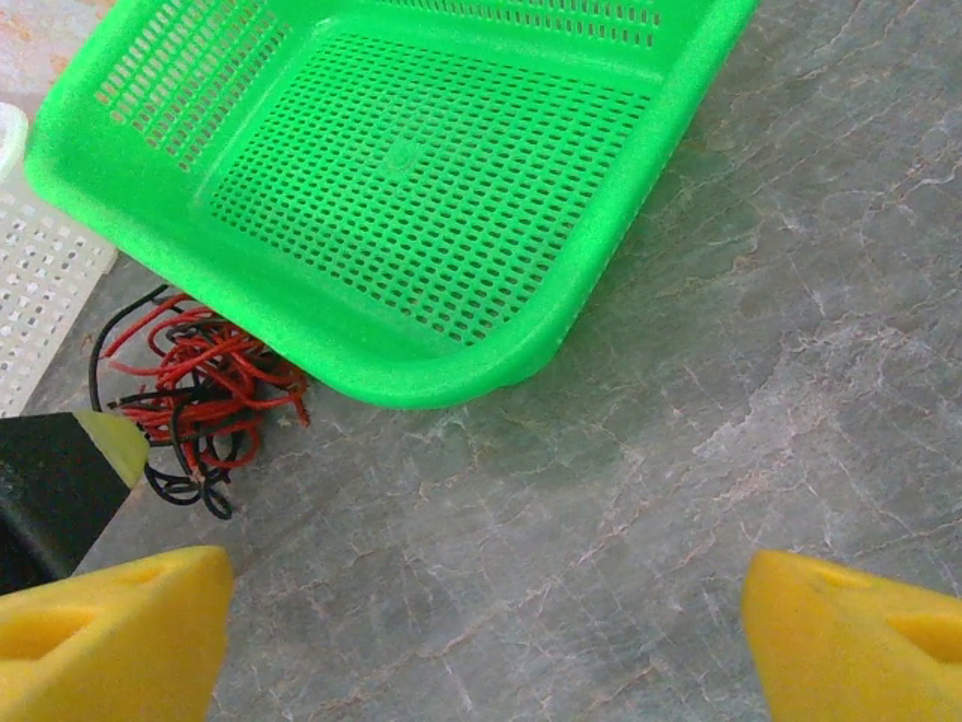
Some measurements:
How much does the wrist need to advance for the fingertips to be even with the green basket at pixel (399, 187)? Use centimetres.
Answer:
29.6 centimetres
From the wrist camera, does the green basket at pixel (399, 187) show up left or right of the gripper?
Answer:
left
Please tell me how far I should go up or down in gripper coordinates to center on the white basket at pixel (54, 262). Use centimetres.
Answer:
down 4.1 centimetres
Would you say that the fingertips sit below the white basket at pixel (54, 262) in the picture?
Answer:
yes
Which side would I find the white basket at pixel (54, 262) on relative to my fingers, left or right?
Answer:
left
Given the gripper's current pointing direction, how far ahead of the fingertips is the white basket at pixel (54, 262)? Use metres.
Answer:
0.307 metres
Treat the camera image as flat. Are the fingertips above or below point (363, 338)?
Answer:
below
